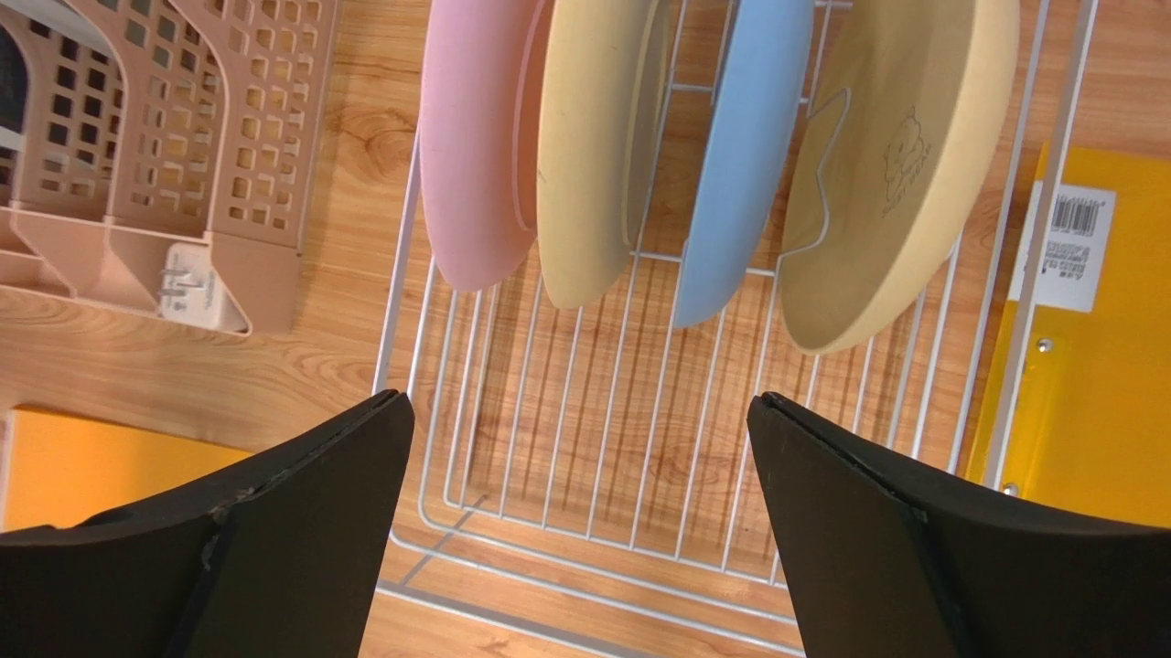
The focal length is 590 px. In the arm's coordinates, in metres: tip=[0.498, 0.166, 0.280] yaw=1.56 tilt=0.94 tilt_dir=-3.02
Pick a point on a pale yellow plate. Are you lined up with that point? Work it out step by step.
Pale yellow plate: at (892, 85)
Going straight down, the gripper lands at: (647, 368)
Offset right in the image ≈ 0.121 m
Offset up in the image ≈ 0.130 m
Image right, in the arm's axes = (cos(yaw), sin(yaw)) = (cos(1.56), sin(1.56)) = (0.011, 1.000)
Image up, in the arm's axes = (-sin(yaw), cos(yaw)) = (-1.000, 0.011)
Move = offset right × image right + offset up × image up = 0.121 × (0.011, 1.000) + 0.130 × (-1.000, 0.011) = (-0.129, 0.122) m
Goal = tip + move = (0.498, 0.166) + (-0.129, 0.122) = (0.369, 0.288) m
Distance to move = √((-0.129)² + 0.122²) = 0.178 m
Lined up (within 0.02 m)? 0.178 ≥ 0.02, so no
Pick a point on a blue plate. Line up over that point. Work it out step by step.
Blue plate: at (766, 58)
Going straight down, the gripper lands at: (647, 368)
Offset right in the image ≈ 0.056 m
Offset up in the image ≈ 0.111 m
Image right, in the arm's axes = (cos(yaw), sin(yaw)) = (cos(1.56), sin(1.56)) = (0.011, 1.000)
Image up, in the arm's axes = (-sin(yaw), cos(yaw)) = (-1.000, 0.011)
Move = offset right × image right + offset up × image up = 0.056 × (0.011, 1.000) + 0.111 × (-1.000, 0.011) = (-0.110, 0.057) m
Goal = tip + move = (0.498, 0.166) + (-0.110, 0.057) = (0.388, 0.223) m
Distance to move = √((-0.110)² + 0.057²) = 0.124 m
Lined up already (within 0.02 m)? 0.124 ≥ 0.02, so no
